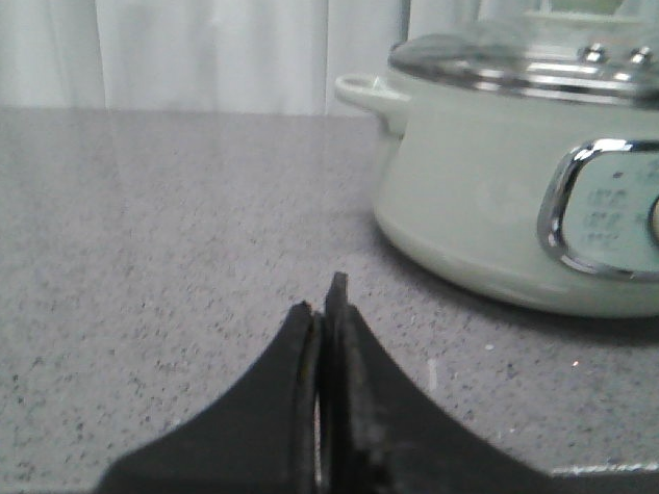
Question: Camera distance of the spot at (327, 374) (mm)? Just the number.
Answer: 115

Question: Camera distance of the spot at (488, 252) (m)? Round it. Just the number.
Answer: 0.28

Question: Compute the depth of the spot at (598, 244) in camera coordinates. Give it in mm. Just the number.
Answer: 253

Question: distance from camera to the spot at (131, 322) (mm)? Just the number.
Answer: 289

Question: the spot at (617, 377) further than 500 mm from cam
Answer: nope

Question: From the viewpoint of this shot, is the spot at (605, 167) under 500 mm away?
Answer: yep

